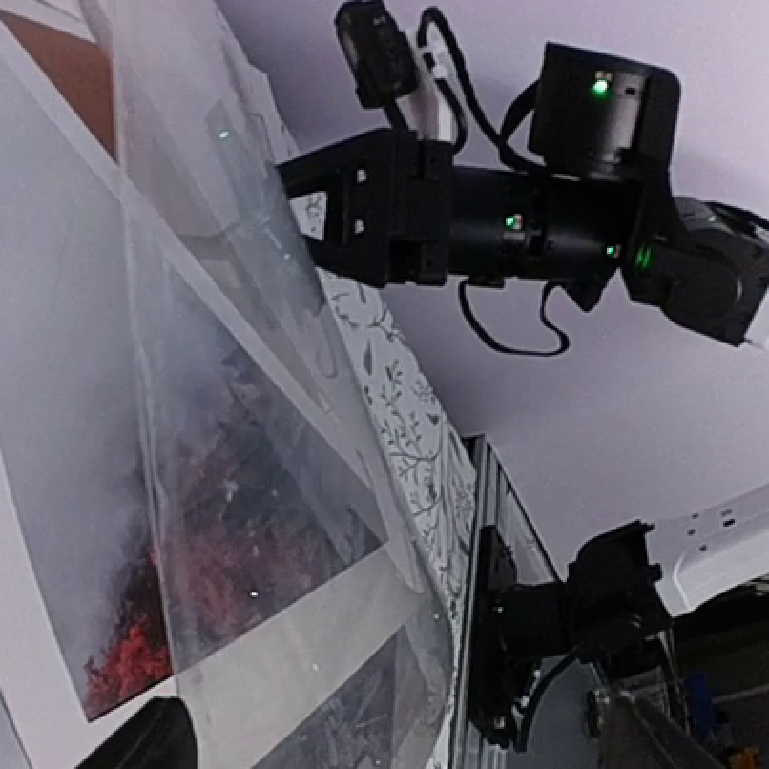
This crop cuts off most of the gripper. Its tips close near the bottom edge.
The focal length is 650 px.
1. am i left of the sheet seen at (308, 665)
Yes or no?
No
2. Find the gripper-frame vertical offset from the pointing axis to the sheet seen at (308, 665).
Down: 14.6cm
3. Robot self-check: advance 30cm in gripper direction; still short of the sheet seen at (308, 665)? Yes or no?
No
